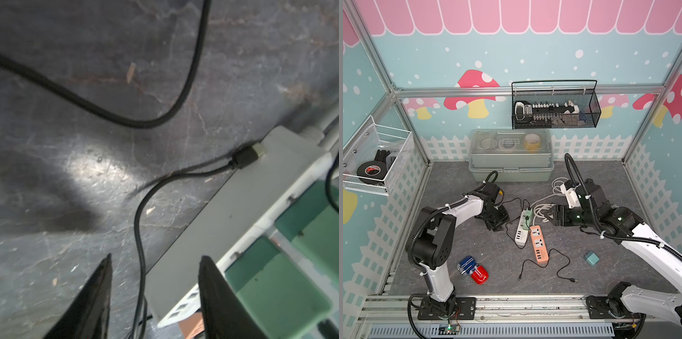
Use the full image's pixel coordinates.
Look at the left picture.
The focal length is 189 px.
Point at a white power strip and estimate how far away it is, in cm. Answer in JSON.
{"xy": [247, 211], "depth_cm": 11.8}
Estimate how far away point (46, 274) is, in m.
0.10
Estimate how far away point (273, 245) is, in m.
0.12
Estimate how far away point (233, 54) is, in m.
0.08
